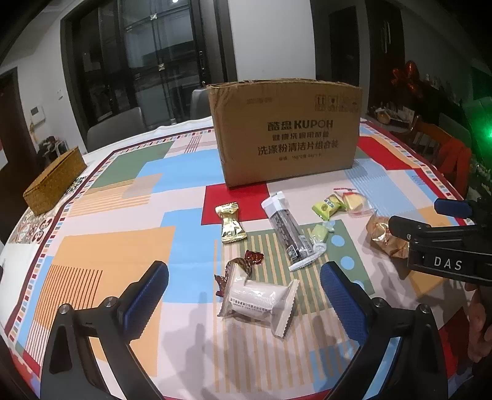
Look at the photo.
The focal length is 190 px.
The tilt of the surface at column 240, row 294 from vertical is 69°.
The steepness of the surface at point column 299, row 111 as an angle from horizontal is 89°.
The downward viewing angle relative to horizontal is 39°.
